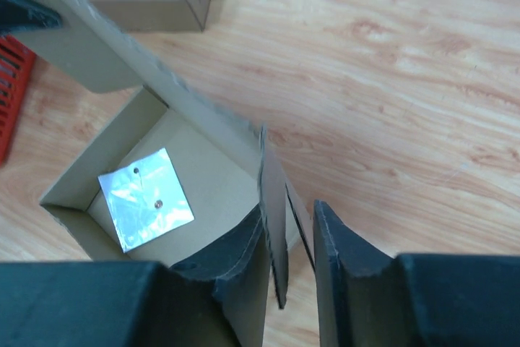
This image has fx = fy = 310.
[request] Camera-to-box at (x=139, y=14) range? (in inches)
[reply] 17.5in
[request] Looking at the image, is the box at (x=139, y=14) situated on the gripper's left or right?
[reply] left
